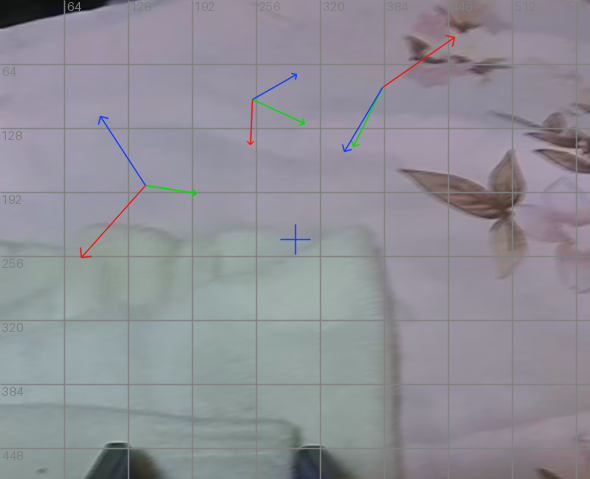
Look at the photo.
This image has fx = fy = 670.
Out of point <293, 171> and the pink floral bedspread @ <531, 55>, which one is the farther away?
The pink floral bedspread @ <531, 55>.
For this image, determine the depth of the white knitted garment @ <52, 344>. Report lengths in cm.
19.1 cm.
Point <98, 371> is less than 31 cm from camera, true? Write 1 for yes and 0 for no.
1
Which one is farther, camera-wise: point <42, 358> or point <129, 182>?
Point <129, 182>.
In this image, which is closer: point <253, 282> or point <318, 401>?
Point <318, 401>.
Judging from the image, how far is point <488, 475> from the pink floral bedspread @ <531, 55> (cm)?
24.4 cm.
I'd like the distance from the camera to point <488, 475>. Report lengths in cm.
16.8 cm.
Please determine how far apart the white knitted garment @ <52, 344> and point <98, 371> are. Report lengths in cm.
1.9 cm.
